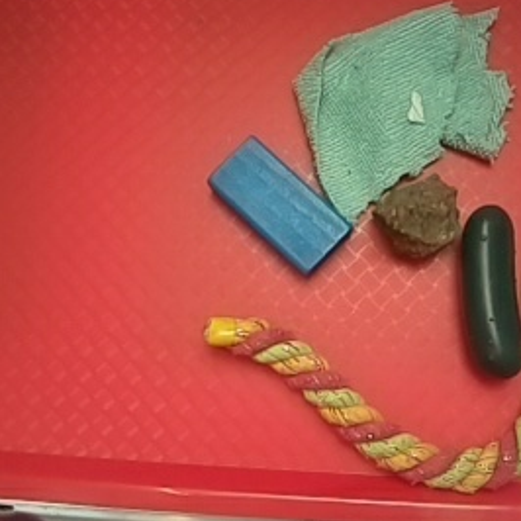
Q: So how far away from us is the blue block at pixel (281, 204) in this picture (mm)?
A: Estimated at 285 mm.
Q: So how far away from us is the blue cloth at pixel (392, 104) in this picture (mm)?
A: Estimated at 289 mm.
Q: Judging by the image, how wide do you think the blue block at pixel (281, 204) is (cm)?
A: It's about 3.0 cm across.
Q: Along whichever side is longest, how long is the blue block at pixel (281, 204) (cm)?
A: About 6.3 cm, I think.
